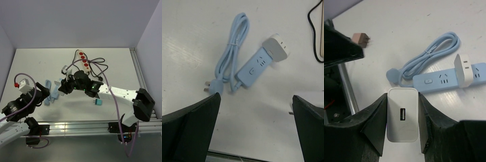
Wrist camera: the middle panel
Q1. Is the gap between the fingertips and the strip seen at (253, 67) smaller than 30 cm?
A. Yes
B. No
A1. A

